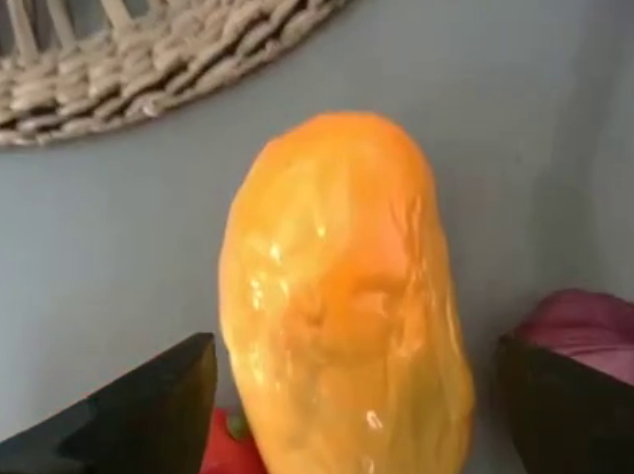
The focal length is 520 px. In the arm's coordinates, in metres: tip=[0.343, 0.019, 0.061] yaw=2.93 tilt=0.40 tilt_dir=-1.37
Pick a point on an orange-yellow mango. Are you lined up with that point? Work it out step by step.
Orange-yellow mango: pixel (345, 325)
Spot straight below the gripper: (360, 352)
Gap right in the picture ≈ -0.003 m
Gap up in the picture ≈ 0.006 m
Picture right, in the arm's axes = (cos(yaw), sin(yaw)) = (cos(2.93), sin(2.93)) = (-0.978, 0.210)
Picture up, in the arm's axes = (-sin(yaw), cos(yaw)) = (-0.210, -0.978)
Move = gap right × picture right + gap up × picture up = -0.003 × (-0.978, 0.210) + 0.006 × (-0.210, -0.978) = (0.002, -0.006) m
Goal = tip + move = (0.343, 0.019) + (0.002, -0.006) = (0.345, 0.013) m
Length of the move = √(0.002² + (-0.006)²) = 0.006 m
Lined up (within 0.02 m)? 0.006 < 0.02, so yes
